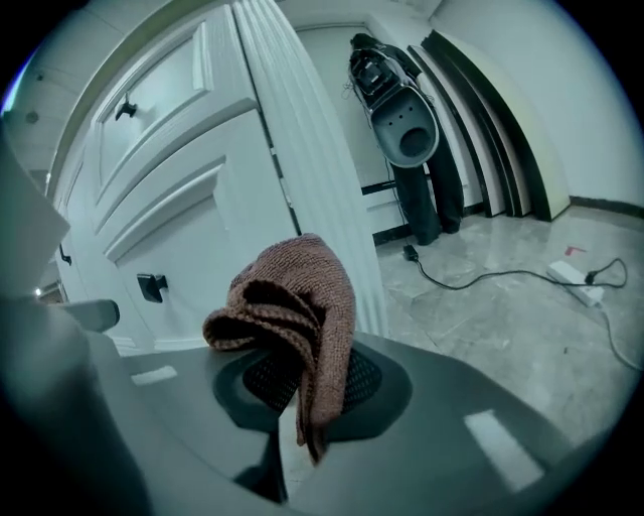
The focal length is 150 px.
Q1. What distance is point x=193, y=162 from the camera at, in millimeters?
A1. approximately 84 mm

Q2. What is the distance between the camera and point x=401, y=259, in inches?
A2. approximately 28.9 in

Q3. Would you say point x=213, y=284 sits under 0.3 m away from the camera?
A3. yes

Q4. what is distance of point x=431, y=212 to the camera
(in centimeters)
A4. approximately 76.5 cm

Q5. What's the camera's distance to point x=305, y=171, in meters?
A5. approximately 0.093 m

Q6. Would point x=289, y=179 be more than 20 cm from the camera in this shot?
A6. no

